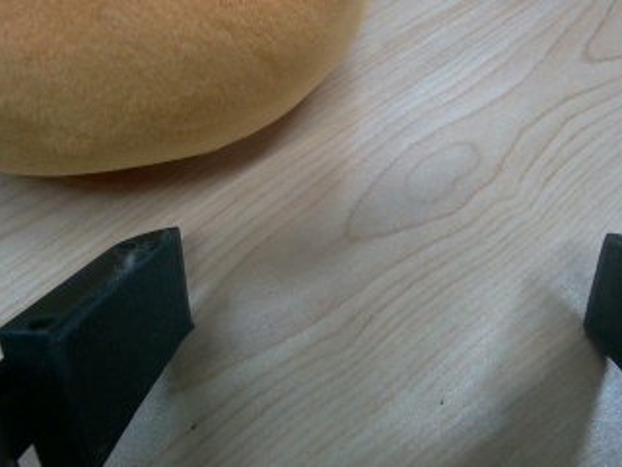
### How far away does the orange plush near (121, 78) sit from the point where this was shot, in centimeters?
8 cm.

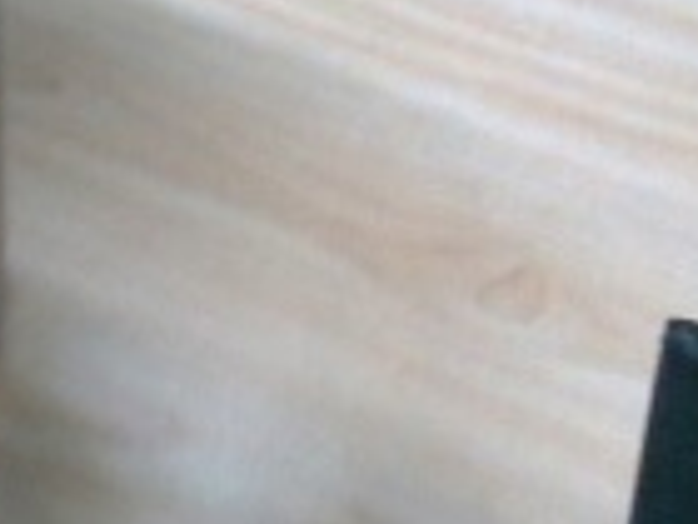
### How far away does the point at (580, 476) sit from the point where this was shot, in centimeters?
18 cm.

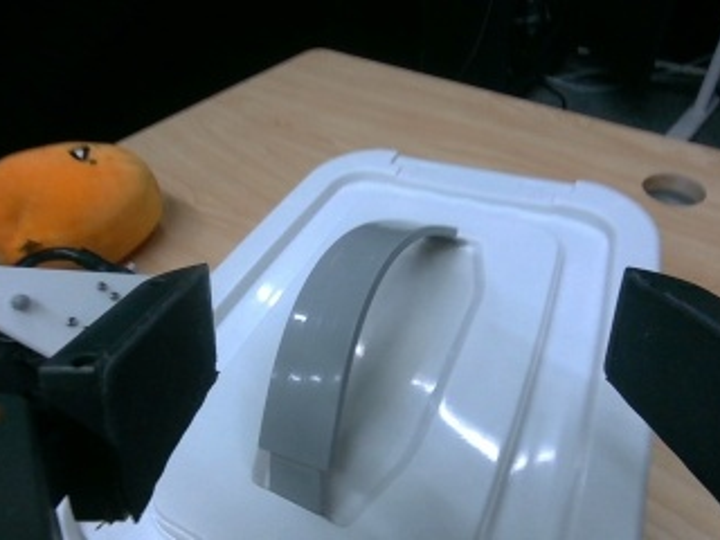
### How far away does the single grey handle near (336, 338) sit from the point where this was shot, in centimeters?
14 cm.

